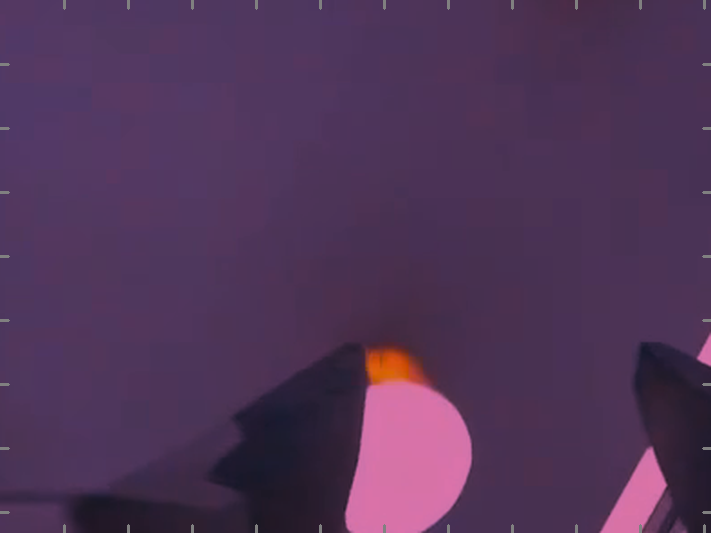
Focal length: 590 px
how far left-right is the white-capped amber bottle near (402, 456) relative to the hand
Left 2.2 cm.

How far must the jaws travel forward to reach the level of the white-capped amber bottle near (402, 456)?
Around 4.7 cm.

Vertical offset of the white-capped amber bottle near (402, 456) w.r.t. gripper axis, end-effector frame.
Down 5.6 cm.

